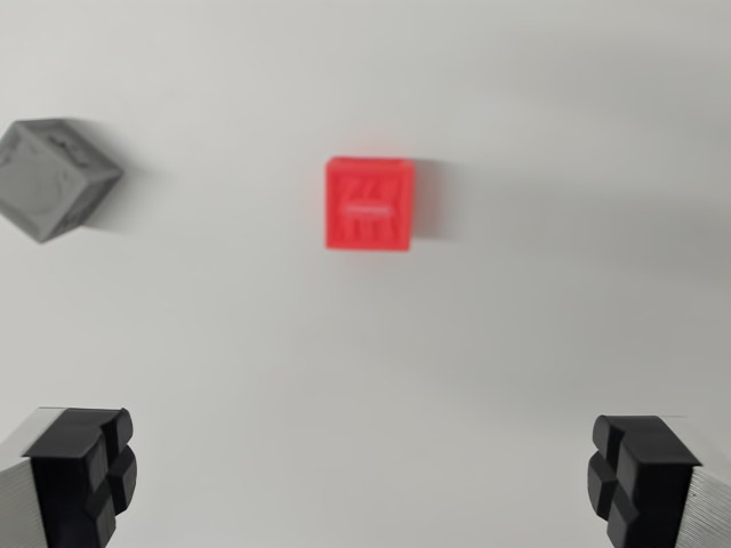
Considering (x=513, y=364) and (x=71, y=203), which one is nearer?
(x=71, y=203)

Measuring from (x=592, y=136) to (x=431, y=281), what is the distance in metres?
0.148

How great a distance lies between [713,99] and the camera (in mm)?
390

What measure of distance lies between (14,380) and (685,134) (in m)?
0.522

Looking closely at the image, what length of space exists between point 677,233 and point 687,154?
0.181 feet

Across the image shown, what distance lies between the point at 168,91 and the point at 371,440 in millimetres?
297

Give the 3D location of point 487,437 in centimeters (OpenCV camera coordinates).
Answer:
(8.9, 12.8, 45.9)

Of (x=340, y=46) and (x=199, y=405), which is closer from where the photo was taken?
(x=340, y=46)

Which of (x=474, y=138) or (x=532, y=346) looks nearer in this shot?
(x=474, y=138)

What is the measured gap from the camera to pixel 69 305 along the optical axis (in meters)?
0.431

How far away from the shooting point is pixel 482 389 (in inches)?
17.63

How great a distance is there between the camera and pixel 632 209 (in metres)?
0.410

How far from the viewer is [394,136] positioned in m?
0.397

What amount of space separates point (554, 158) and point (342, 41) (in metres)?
0.164

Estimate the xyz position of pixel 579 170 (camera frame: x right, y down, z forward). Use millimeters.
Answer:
(142, -73, 403)

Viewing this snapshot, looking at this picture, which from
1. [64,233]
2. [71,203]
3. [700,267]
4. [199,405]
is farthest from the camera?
[199,405]

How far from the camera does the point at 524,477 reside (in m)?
0.469

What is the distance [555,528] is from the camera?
0.482 m

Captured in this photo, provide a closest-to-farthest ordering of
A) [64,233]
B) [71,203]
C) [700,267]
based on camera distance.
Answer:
[71,203]
[64,233]
[700,267]

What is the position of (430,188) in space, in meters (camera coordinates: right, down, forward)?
(0.039, -0.061, 0.407)

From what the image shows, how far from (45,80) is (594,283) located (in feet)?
1.331

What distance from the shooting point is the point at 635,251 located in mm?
418

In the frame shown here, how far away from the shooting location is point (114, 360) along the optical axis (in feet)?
1.454
